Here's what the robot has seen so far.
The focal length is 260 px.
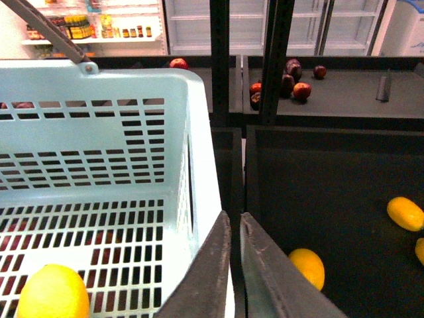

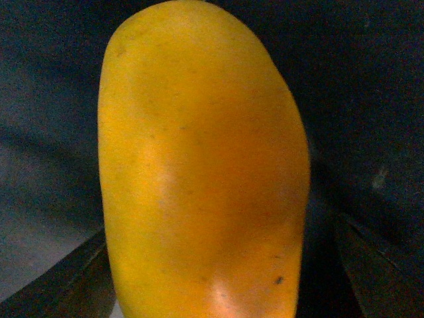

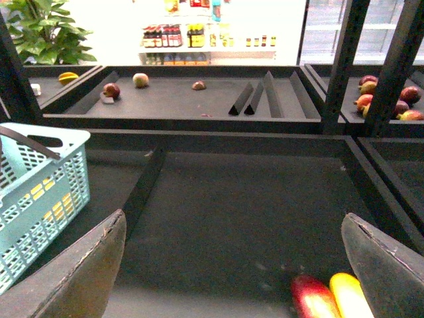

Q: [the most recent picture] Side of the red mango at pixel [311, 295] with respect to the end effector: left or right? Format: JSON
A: {"value": "right"}
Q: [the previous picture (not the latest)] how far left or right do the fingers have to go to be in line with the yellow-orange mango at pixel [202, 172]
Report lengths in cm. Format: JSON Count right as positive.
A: {"right_cm": -1}
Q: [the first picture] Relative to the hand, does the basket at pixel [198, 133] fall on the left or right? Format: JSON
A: {"value": "left"}
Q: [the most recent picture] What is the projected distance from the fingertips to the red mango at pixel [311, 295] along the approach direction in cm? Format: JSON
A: {"value_cm": 19}
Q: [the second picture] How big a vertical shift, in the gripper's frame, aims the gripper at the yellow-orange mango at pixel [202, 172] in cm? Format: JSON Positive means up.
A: {"up_cm": 4}
